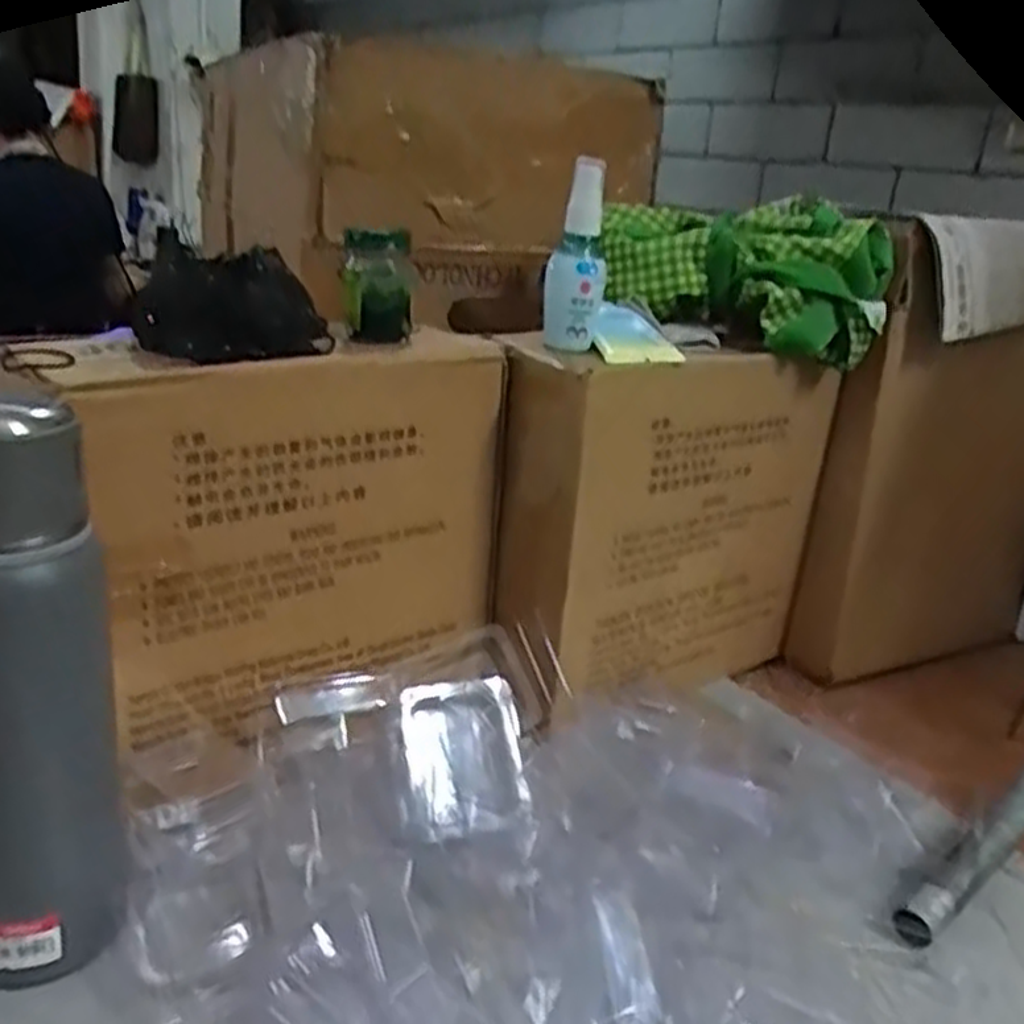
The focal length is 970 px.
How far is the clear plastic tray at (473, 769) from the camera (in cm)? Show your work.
Edges: (465, 680), (465, 836)
True span: about 9.6 cm
Span in pixels = 836 - 680 = 156 px
Depth = focal length * true span / span in pixels = 970 * 9.6 / 156 = 59.7 cm
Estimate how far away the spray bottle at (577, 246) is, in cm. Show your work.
Edges: (591, 157), (565, 352)
True span: about 13.0 cm
Span in pixels = sqrt((591 - 565)^2 + (352 - 157)^2) = 197 px
Depth = focal length * true span / span in pixels = 970 * 13.0 / 197 = 64.0 cm
